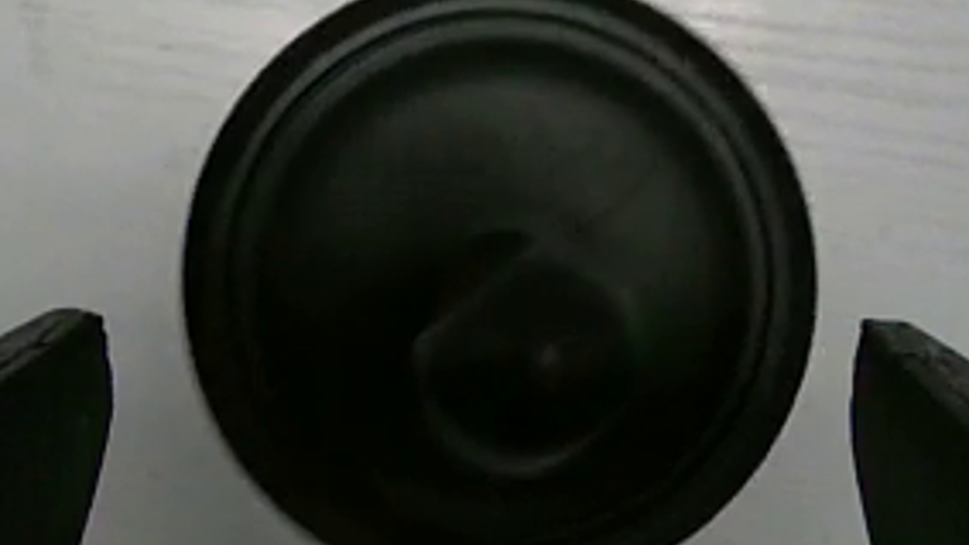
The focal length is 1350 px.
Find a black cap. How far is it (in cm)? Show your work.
Location: (498, 248)
Edges: (186, 282), (813, 282)
Apparent span = 813 − 186 = 627 px
True span ≈ 6.0 cm
Distance = focal length × true span ÷ apparent span = 1350 × 6.0 ÷ 627 = 12.9 cm
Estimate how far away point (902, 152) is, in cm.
24.1
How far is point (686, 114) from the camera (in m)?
0.126
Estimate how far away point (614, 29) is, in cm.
12.8
